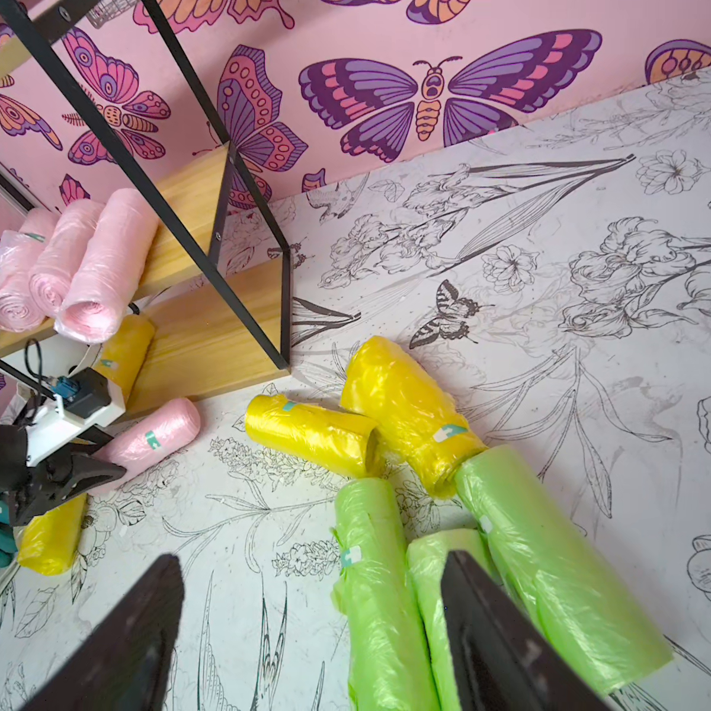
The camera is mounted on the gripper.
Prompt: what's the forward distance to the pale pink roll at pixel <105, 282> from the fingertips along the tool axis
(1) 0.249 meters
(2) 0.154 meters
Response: (1)

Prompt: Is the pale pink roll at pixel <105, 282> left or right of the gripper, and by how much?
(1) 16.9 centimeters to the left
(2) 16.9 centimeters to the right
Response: (1)

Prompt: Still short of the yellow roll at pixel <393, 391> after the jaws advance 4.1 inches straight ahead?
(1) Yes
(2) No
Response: (1)

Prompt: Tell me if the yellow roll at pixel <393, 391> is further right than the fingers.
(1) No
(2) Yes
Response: (2)

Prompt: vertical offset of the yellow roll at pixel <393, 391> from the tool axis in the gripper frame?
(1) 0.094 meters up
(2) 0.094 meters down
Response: (2)

